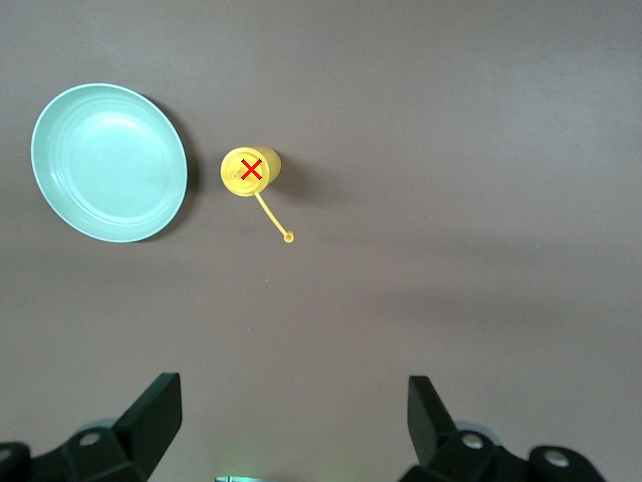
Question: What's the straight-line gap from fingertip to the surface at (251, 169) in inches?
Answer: 9.8 inches

